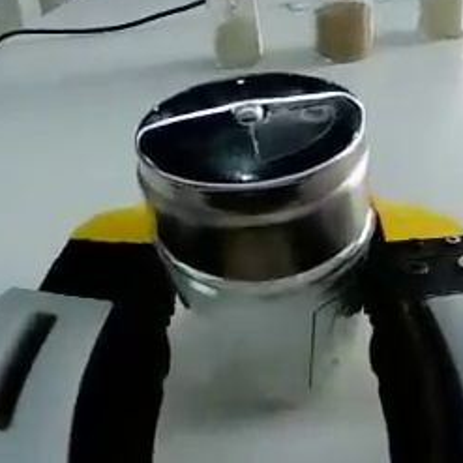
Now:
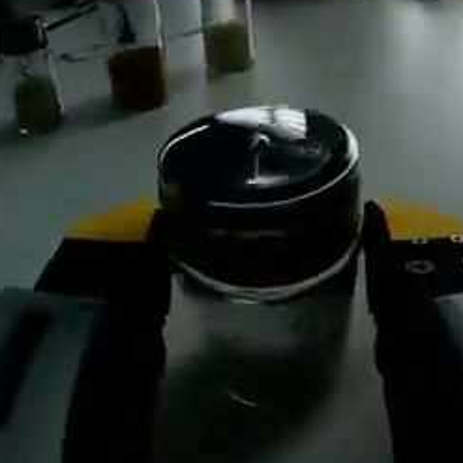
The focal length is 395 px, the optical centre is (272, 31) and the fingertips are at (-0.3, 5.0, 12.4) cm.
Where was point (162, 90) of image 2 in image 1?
[361, 45]
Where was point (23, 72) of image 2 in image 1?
[228, 14]
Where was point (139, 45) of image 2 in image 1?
[350, 0]
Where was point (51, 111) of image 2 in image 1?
[249, 51]
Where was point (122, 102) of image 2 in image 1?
[321, 51]
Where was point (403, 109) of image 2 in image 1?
out of view
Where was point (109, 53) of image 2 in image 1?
[317, 4]
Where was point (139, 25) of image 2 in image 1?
out of view
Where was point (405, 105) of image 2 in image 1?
out of view
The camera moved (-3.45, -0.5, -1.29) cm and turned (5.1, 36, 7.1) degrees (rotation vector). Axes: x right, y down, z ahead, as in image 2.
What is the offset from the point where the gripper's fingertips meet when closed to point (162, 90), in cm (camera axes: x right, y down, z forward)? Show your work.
Same point in image 1: (361, 45)
Lens distortion: too large to triangulate
Depth: about 32.5 cm
Right of the camera: about -9.5 cm
Down from the camera: about 5.1 cm
From the fingertips = (right, down, depth) - fingertips = (-9.5, 5.1, 32.5) - (-0.3, 5.0, 12.4) = (-9.2, 0.1, 20.1) cm
Between the fingers? no
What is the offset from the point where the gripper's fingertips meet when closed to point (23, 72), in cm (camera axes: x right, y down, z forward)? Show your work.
Same point in image 1: (228, 14)
Lens distortion: too large to triangulate
Depth: about 25.5 cm
Right of the camera: about -18.9 cm
Down from the camera: about 3.1 cm
From the fingertips = (right, down, depth) - fingertips = (-18.9, 3.1, 25.5) - (-0.3, 5.0, 12.4) = (-18.6, -1.9, 13.1) cm
Between the fingers? no
